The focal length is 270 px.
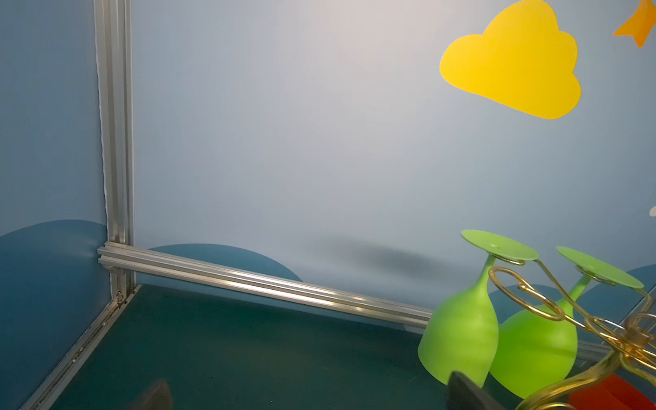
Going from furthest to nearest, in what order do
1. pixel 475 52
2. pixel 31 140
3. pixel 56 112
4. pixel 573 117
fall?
pixel 573 117 > pixel 475 52 > pixel 56 112 > pixel 31 140

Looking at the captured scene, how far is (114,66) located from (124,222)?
236 millimetres

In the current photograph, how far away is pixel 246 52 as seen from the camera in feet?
1.403

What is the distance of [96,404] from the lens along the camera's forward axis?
0.319 meters

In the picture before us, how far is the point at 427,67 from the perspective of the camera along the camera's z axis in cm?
46.2

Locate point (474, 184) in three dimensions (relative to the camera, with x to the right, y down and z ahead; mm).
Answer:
(271, -32, 545)

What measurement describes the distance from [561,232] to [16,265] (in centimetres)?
91.7

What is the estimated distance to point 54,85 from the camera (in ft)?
1.073

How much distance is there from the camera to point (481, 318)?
12.51 inches

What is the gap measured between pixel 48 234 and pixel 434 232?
641 mm

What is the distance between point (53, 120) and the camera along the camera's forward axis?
333 mm

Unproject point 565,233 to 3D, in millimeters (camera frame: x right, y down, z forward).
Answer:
(493, 58, 615)

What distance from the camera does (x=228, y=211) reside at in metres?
0.509

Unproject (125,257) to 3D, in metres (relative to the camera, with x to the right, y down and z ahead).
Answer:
(-0.369, 0.089, 0.461)

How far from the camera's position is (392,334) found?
0.617m

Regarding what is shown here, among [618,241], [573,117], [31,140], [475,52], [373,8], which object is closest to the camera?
[31,140]

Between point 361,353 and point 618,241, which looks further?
point 618,241

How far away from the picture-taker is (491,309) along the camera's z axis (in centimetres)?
32.6

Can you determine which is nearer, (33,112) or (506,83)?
(33,112)

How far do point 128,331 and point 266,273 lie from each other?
10.20 inches

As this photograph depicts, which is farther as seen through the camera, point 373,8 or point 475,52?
point 475,52

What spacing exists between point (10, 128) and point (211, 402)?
1.319 ft

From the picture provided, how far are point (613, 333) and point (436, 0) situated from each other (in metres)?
0.424
